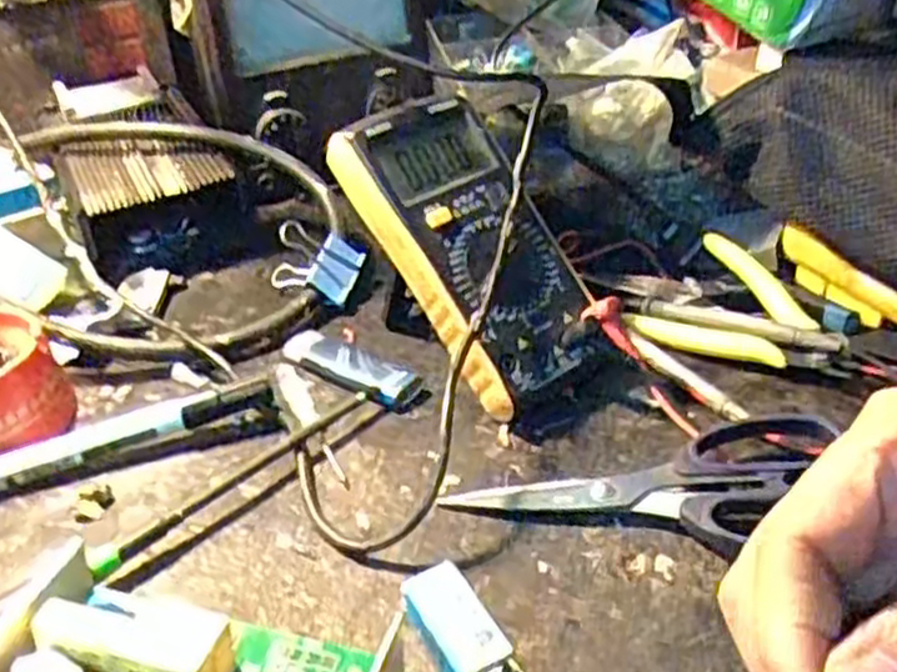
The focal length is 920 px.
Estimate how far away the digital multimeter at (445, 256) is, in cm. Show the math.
Endpoints: (369, 115), (551, 395)
True size ≈ 17.1 cm
Size in the image = sqrt((551 - 369)^2 + (395 - 115)^2) = 334 px
Distance = focal length * true size / size in the image = 920 * 17.1 / 334 = 47.1 cm
